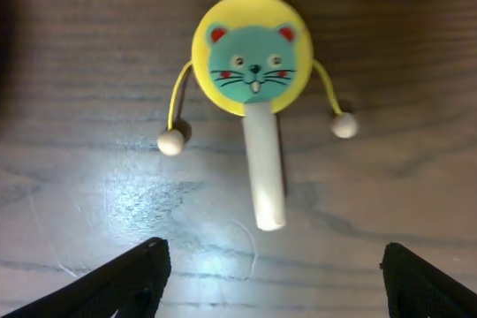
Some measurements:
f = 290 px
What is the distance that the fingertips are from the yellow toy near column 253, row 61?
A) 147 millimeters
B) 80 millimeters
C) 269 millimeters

B)

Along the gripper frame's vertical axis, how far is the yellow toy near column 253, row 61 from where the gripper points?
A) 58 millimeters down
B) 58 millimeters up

B)

